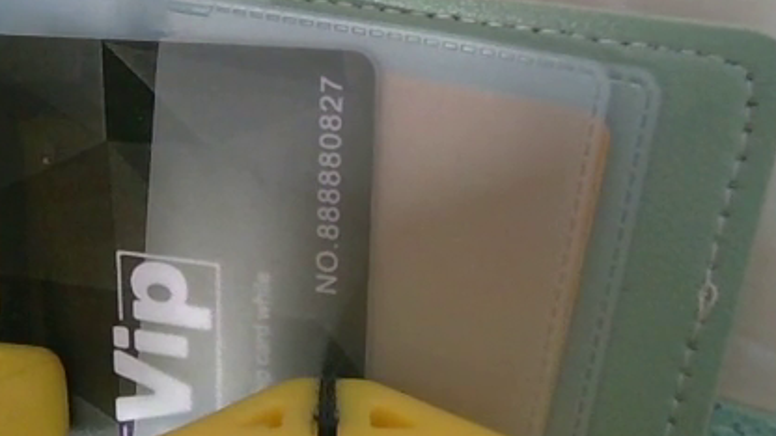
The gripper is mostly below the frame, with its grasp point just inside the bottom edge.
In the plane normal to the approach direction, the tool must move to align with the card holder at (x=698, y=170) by 3.8 cm to the right and 3.6 cm up.
